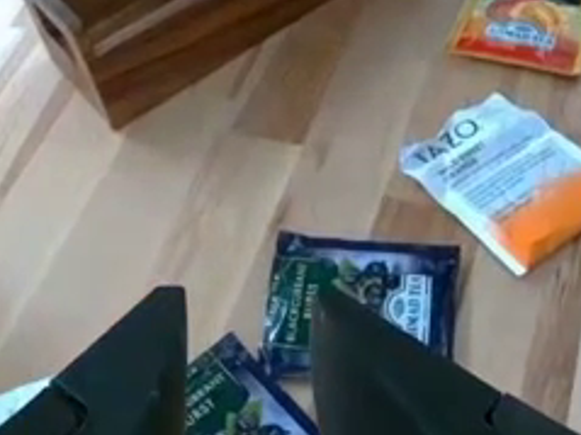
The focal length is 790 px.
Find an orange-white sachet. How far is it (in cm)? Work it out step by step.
Pixel: (506, 173)
Edge pixels: (453, 118), (578, 233)
Size in the image = √((578 − 453)² + (233 − 118)²) = 170 px
Physical size ≈ 7.8 cm
Depth = focal length × physical size ÷ size in the image = 790 × 7.8 ÷ 170 = 36.2 cm
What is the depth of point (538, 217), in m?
0.33
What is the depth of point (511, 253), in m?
0.32
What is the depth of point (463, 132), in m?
0.36
